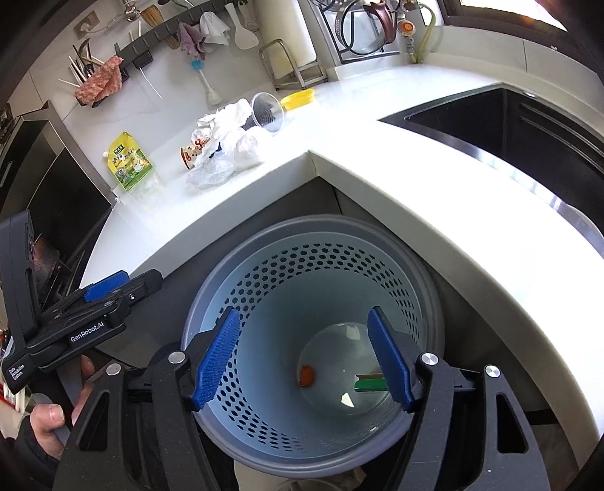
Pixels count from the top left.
Question: In this picture, how far from the camera is the bin at (211, 302)?
Answer: 27.2 centimeters

Question: What distance separates the bin at (211, 302) from the surface at (172, 139)?
Answer: 63.8 centimeters

Question: depth check: the surface at (194, 409) vs the surface at (465, 107), which is farther
Answer: The surface at (465, 107)

Question: What's the camera's distance to the surface at (397, 90)?
Answer: 30.4 centimeters

Question: Quick one: depth of the surface at (455, 301)?
Answer: 15.2 centimeters

Question: If you measured straight from the surface at (465, 107) to the surface at (194, 409) with a ruler, what would you get?
Answer: 45.0 centimeters

Question: Which one is closer to the lens, the surface at (418, 331) or the surface at (172, 139), in this image?
Answer: The surface at (418, 331)

